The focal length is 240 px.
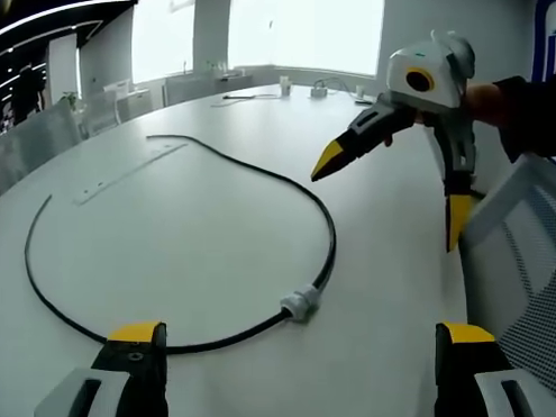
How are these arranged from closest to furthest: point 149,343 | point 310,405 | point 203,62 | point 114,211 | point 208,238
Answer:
point 149,343
point 310,405
point 208,238
point 114,211
point 203,62

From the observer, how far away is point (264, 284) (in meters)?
0.213

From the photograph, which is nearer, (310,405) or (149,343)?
(149,343)

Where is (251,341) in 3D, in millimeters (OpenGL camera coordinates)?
(-23, -104, -165)

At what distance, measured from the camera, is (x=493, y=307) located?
5.94 inches

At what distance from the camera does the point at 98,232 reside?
0.269 m

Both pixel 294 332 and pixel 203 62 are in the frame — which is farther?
pixel 203 62

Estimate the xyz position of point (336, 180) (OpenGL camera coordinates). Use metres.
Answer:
(0.097, 0.047, -0.385)

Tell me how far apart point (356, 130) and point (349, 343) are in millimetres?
209

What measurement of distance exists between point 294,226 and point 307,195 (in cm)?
7.6

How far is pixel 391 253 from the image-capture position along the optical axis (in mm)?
244

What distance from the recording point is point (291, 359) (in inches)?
6.00

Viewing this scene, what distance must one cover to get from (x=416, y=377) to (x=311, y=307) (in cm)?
11.1

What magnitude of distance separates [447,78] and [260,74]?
2673 mm

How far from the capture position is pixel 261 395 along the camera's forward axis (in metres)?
0.128

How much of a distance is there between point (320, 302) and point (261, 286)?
0.057 metres

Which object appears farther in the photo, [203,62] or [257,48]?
[203,62]

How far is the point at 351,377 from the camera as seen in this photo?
0.136m

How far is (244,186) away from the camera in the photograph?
366mm

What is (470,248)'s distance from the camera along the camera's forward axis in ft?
0.811

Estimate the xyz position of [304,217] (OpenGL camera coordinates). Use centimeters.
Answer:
(3.4, -1.1, -30.0)

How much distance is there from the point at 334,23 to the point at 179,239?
2500 millimetres

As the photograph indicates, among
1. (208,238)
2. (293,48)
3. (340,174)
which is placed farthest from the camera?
(293,48)
